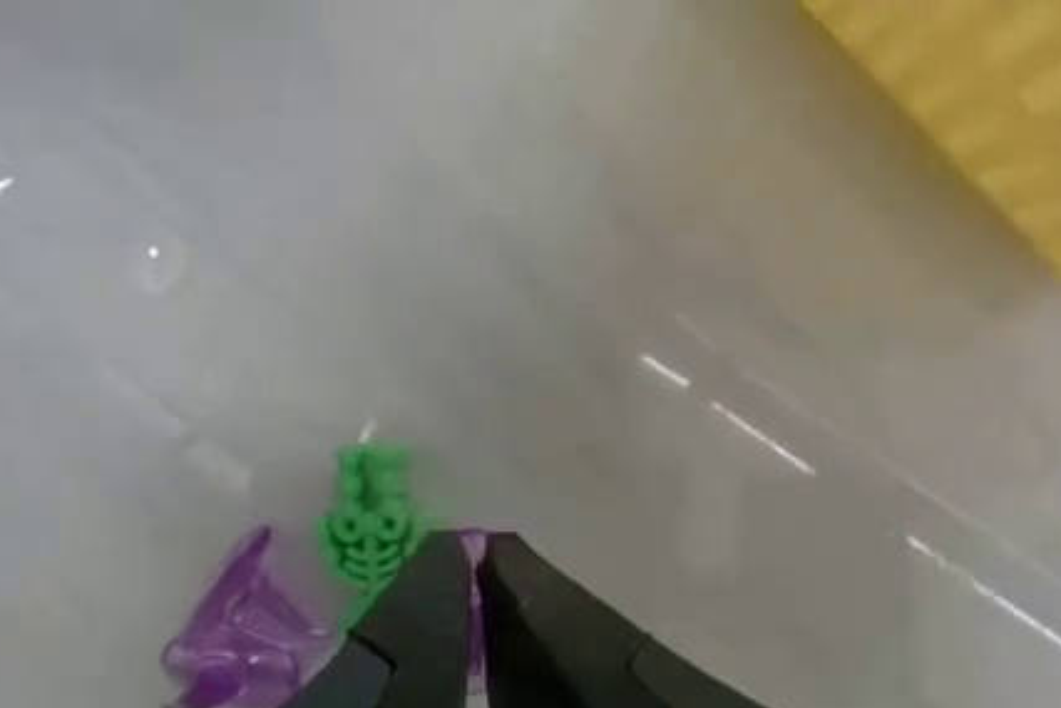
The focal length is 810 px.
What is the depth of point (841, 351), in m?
0.12
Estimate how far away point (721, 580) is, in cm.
12.7
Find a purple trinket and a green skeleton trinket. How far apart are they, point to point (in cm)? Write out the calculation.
Purple trinket: pixel (247, 632), depth ≈ 13.5 cm
Green skeleton trinket: pixel (364, 512), depth ≈ 12.8 cm
Offset in the image plane ≈ 2.9 cm
Depth offset = 13.5 − 12.8 = 0.7 cm
Straight-line distance = √(offset in the image plane² + depth offset²) = √(2.9² + 0.7²) = 3.0 cm
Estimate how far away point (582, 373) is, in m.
0.13
